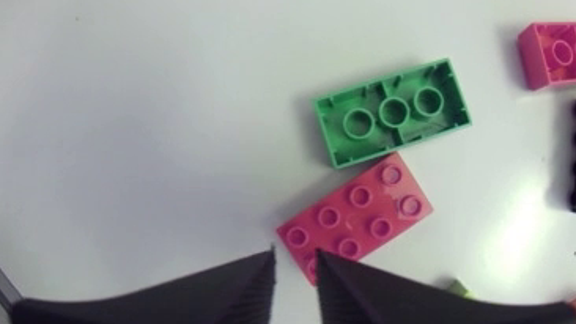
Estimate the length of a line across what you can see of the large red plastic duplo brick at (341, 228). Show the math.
Physical size ~ 6.4 cm
Edge pixels: (293, 261), (415, 179)
Size in pixels = sqrt((415 - 293)**2 + (261 - 179)**2) = 147 px
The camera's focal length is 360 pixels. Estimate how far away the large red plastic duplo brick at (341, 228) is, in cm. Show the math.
Depth = focal length * physical size / size in pixels = 360 * 6.4 / 147 = 15.7 cm
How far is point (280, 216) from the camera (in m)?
0.174
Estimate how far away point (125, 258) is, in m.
0.187
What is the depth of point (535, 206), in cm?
15.6
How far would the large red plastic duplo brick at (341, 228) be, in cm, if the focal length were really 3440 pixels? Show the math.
Depth = focal length * physical size / size in pixels = 3440 * 6.4 / 147 = 149.8 cm
